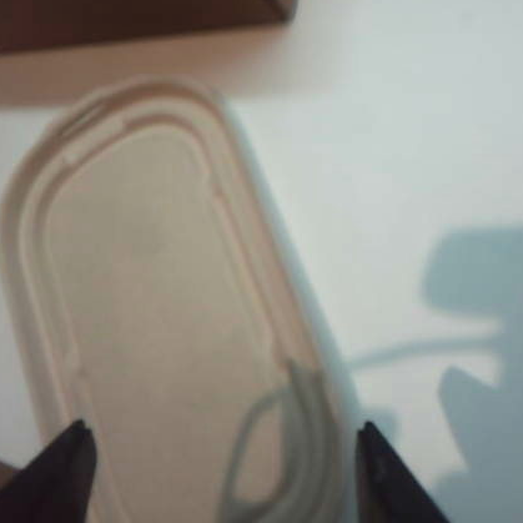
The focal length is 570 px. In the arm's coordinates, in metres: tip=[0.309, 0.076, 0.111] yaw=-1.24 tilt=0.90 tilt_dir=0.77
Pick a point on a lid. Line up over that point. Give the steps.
Lid: pixel (162, 326)
Where the gripper would land: (393, 409)
Offset right in the picture ~ -0.090 m
Offset up in the picture ~ 0.025 m
Picture right, in the arm's axes = (cos(yaw), sin(yaw)) = (cos(-1.24), sin(-1.24)) = (0.325, -0.946)
Picture up, in the arm's axes = (-sin(yaw), cos(yaw)) = (0.946, 0.325)
Move = offset right * picture right + offset up * picture up = -0.090 * (0.325, -0.946) + 0.025 * (0.946, 0.325) = (-0.006, 0.093) m
Goal = tip + move = (0.309, 0.076) + (-0.006, 0.093) = (0.303, 0.169) m
Distance to move = sqrt((-0.006)**2 + 0.093**2) = 0.093 m
Lined up before moving (within 0.02 m)? 0.093 >= 0.02, so no
